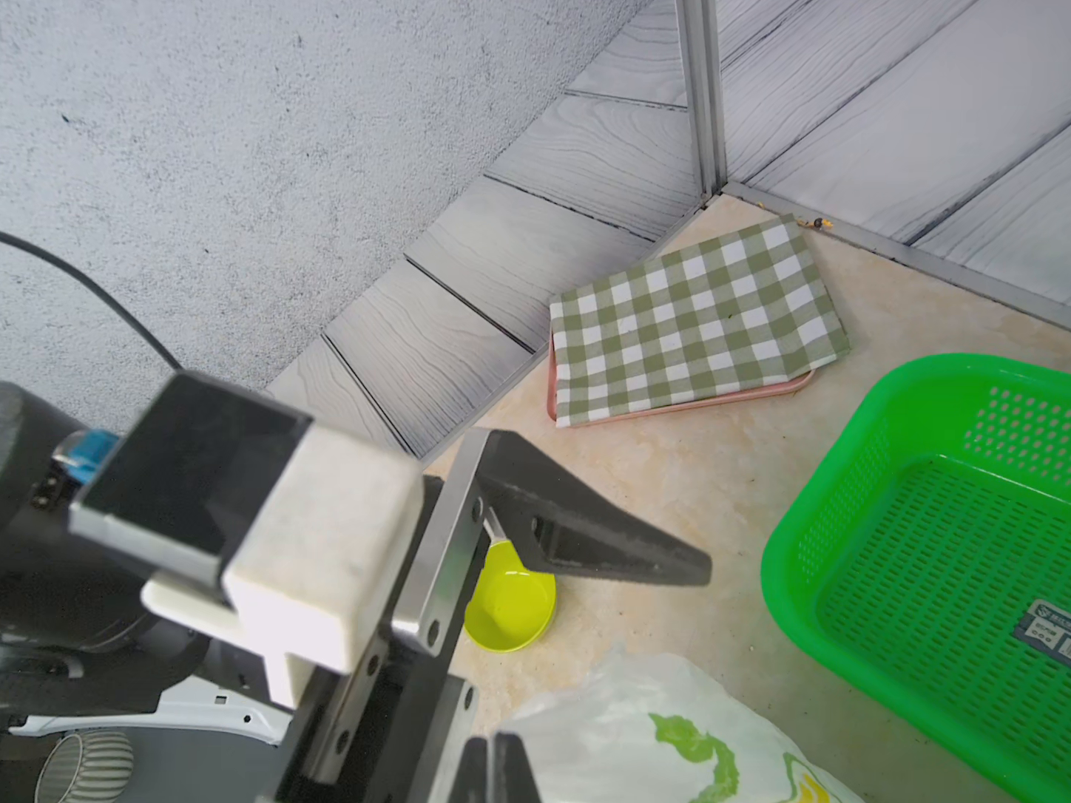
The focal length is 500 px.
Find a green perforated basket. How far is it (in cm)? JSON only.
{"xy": [1006, 485], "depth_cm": 41.5}
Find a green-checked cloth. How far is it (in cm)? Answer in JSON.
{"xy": [720, 319], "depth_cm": 59.4}
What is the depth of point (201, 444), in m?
0.088
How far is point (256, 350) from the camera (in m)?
0.563
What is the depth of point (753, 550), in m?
0.481
